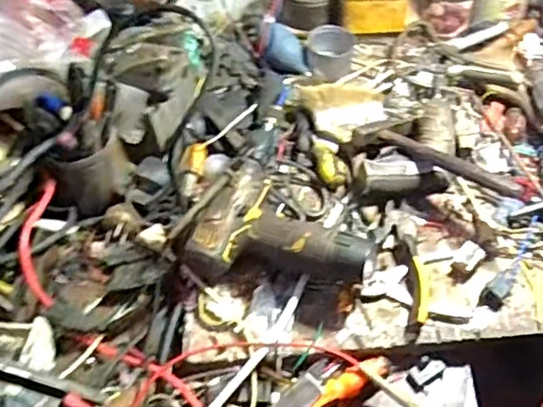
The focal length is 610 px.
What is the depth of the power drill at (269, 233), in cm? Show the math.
Opposite edges: (180, 244), (374, 245)
Physical size ≈ 20.3 cm
Size in pixels = √((374 − 180)² + (245 − 244)²) = 194 px
Depth = focal length × physical size ÷ size in pixels = 610 × 20.3 ÷ 194 = 63.8 cm
